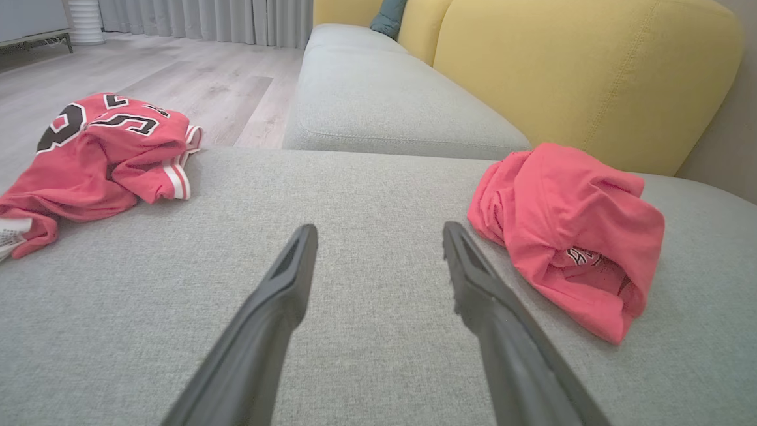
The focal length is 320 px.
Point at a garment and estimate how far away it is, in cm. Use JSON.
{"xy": [559, 208], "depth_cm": 24.8}
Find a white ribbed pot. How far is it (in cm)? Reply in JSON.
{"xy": [83, 4], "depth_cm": 232.4}
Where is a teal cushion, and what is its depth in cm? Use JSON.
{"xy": [385, 23], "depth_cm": 221.6}
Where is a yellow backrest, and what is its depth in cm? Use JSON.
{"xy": [602, 62], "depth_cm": 60.9}
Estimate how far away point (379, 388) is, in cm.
18.6
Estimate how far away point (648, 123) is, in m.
0.627
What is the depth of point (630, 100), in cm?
60.2
